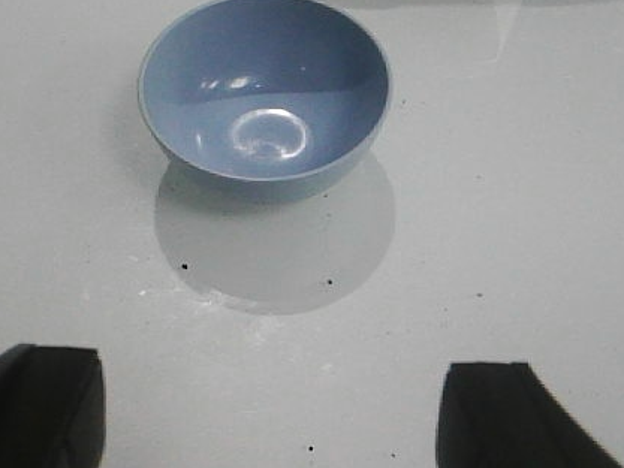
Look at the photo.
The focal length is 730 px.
| pixel 422,453 compared to pixel 614,38, nearer | pixel 422,453 |
| depth difference (pixel 355,244 farther than pixel 310,435) (cm) | 6 |
| measured depth of pixel 520,216 (cm) | 41 |
| camera-to-pixel 277,340 distance (cm) | 37 |
| depth to pixel 193,432 (cm) | 34 |
| spatial distance pixel 310,435 to pixel 355,244 (cm) | 11 |
